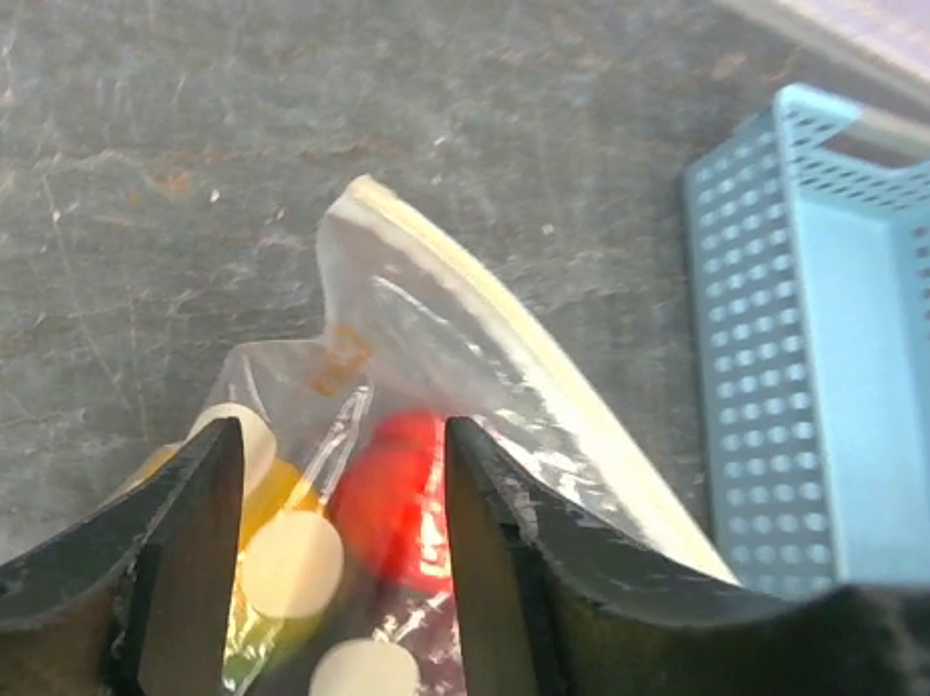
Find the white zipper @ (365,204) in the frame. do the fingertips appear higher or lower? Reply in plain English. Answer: The fingertips are lower in the frame.
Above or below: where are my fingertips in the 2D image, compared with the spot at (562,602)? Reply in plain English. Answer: The fingertips appear above the spot at (562,602) in the 2D image.
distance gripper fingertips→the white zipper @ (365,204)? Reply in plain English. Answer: Measured from the fingertips, the white zipper @ (365,204) is 6.6 cm away.
